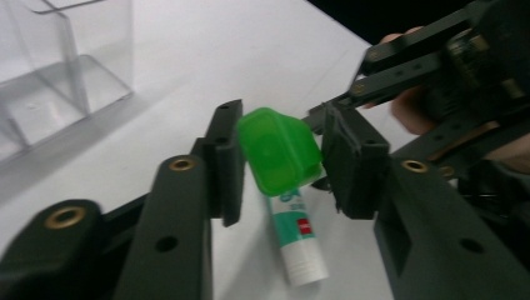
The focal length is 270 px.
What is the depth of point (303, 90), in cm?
31.1
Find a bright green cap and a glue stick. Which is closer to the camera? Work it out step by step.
Bright green cap: at (279, 144), depth ≈ 8.6 cm
Glue stick: at (306, 268), depth ≈ 16.6 cm
Depths: 8.6 < 16.6
Closer: bright green cap
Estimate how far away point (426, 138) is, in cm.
14.3
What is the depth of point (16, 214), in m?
0.149
